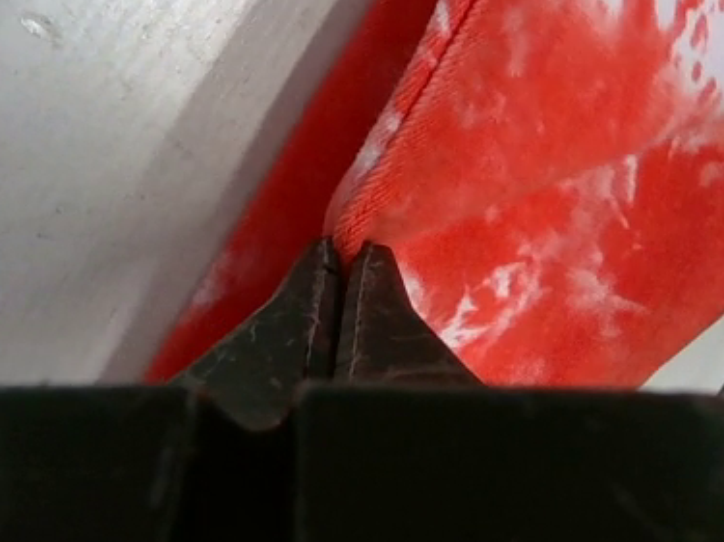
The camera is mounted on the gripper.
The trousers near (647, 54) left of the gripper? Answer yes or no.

no

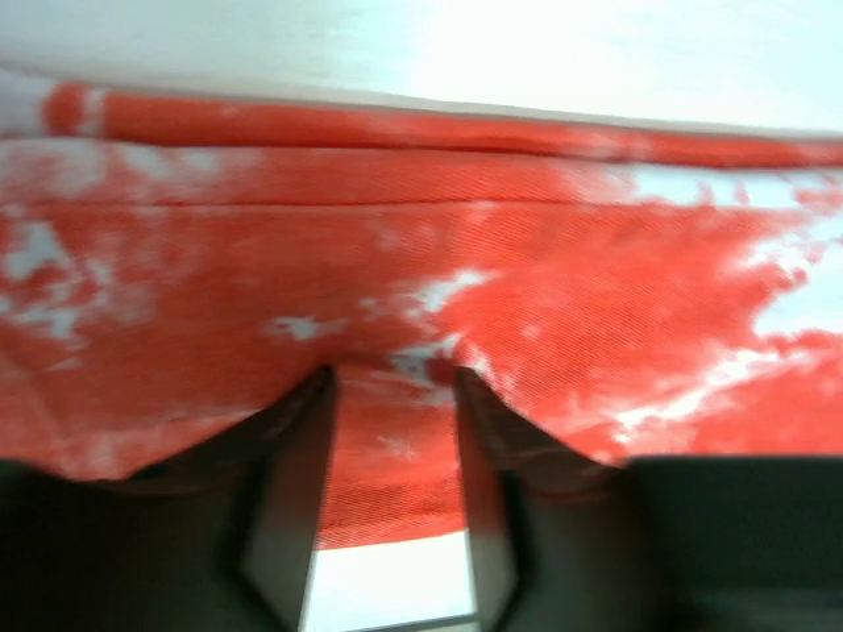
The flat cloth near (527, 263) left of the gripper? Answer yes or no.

no

